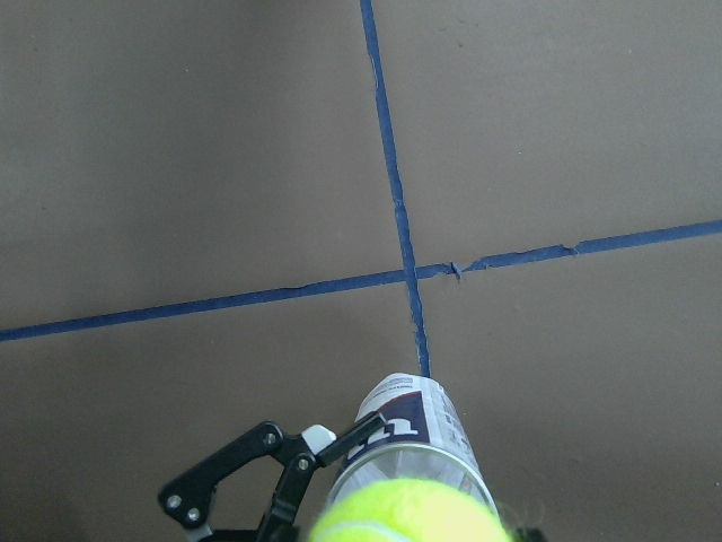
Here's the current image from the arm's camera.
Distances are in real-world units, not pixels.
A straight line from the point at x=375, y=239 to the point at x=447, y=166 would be 86 mm long.
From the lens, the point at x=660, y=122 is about 418 mm away.
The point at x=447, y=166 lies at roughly 434 mm from the camera.
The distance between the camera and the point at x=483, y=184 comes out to 430 mm.
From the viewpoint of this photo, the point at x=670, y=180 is 415 mm away.
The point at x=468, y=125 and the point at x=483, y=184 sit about 51 mm from each other.
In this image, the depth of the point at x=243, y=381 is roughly 441 mm.
